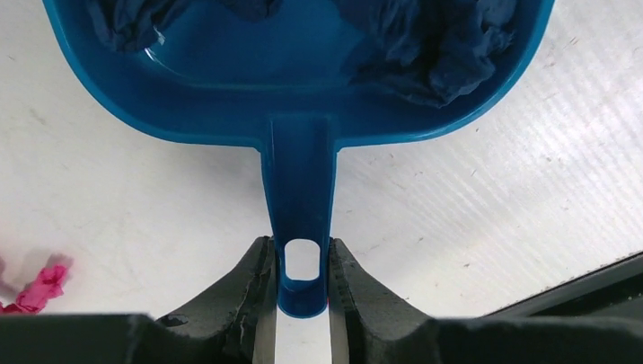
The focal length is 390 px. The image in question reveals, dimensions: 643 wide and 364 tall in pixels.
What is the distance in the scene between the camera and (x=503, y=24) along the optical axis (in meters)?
0.096

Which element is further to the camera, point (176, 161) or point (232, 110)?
point (176, 161)

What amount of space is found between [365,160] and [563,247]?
0.327 feet

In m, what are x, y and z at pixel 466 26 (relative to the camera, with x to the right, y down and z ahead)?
(0.035, -0.037, 0.095)

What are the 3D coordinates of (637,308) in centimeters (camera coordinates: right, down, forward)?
(16.4, 6.6, 19.9)

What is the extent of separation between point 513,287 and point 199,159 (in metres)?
0.161

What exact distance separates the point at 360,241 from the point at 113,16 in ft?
0.427

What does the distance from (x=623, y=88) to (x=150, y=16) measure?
0.143 metres

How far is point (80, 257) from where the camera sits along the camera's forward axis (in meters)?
0.208

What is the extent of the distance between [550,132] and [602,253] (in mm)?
74

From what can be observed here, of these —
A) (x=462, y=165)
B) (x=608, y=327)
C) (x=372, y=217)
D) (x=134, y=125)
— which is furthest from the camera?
(x=372, y=217)

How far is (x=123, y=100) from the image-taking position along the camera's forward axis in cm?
10.3

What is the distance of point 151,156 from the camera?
0.526 feet

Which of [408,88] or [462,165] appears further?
[462,165]

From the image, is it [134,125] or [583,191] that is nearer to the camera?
[134,125]

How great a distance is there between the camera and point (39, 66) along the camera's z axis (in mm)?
139

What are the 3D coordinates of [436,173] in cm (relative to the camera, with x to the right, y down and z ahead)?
(4.6, -0.3, 15.3)

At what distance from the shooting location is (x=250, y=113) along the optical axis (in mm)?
112

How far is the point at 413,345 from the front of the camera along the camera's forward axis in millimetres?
40

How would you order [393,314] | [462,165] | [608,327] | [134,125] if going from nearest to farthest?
[608,327] → [393,314] → [134,125] → [462,165]

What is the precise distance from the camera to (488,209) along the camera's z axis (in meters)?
0.163

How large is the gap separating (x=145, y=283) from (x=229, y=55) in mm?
155

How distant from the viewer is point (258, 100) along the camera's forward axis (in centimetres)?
11.8
